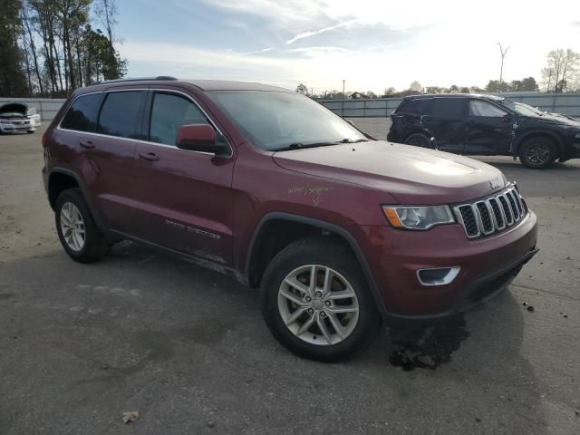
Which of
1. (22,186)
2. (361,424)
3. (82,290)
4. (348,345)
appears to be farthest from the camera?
(22,186)

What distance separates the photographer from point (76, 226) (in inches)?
195

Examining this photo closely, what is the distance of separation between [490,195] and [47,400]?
292 cm

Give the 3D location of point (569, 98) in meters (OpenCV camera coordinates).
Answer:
(17.98, -7.66, 30.81)

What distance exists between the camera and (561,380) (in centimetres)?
284

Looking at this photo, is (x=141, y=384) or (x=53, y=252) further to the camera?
(x=53, y=252)

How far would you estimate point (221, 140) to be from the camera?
11.3ft

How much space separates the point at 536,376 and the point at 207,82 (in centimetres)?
323

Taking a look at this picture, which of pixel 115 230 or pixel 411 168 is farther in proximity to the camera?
pixel 115 230

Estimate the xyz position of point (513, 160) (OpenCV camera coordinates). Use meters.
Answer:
(6.10, -1.55, 13.08)

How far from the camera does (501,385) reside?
2795 millimetres

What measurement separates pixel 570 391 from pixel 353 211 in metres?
1.60

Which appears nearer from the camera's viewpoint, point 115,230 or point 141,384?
point 141,384

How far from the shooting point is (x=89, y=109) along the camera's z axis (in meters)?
4.81

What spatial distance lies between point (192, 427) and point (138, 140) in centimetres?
253

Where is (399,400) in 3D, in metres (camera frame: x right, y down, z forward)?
(0.61, 1.02, 2.68)

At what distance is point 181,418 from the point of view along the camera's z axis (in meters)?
2.55

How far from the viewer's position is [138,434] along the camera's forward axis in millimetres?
2424

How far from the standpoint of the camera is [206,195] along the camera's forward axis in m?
3.51

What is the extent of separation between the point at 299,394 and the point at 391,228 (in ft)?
3.56

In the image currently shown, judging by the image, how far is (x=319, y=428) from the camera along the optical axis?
8.10ft

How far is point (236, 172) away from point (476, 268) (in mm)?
1665

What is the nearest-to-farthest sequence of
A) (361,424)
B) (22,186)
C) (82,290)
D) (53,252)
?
(361,424), (82,290), (53,252), (22,186)
